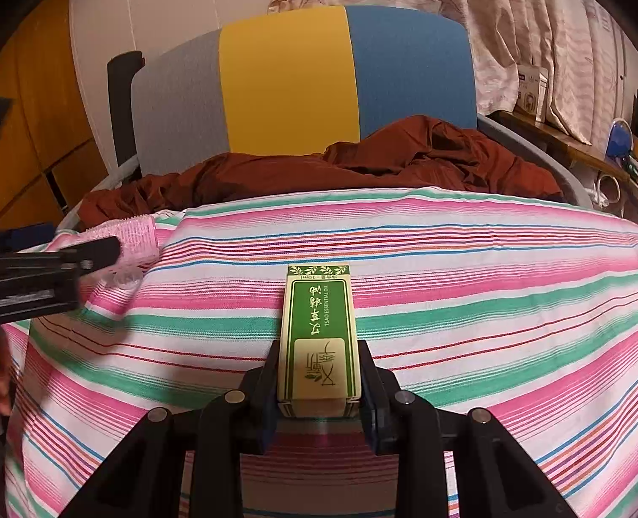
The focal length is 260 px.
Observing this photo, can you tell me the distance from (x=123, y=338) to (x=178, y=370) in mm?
61

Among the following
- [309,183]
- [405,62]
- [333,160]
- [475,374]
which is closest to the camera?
[475,374]

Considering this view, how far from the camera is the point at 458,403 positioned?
9.7cm

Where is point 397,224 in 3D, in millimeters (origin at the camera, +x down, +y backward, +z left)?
(-28, -197, -61)

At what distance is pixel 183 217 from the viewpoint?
253 millimetres

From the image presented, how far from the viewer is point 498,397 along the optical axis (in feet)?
0.31

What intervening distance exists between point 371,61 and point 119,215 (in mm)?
700

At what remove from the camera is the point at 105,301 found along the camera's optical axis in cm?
16.9

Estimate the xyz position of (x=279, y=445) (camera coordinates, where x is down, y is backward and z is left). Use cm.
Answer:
(8.1, -9.2, 1.7)

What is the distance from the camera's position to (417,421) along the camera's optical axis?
0.198 feet

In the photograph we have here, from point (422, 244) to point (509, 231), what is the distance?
0.09 meters

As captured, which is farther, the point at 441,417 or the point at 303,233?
the point at 303,233

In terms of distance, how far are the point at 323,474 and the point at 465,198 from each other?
0.25 metres

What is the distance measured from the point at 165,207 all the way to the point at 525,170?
0.58 m

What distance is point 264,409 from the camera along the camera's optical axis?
7.0cm

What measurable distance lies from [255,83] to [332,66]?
21.6 cm

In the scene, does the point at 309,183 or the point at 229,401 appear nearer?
the point at 229,401

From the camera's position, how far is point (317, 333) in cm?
10.3

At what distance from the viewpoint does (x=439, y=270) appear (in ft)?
0.52

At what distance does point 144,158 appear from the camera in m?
0.72

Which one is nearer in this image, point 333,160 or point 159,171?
point 333,160

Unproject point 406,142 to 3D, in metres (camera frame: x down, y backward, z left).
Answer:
(-0.174, -0.342, -0.128)

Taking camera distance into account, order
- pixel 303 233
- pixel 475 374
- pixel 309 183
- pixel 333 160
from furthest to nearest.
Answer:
1. pixel 333 160
2. pixel 309 183
3. pixel 303 233
4. pixel 475 374
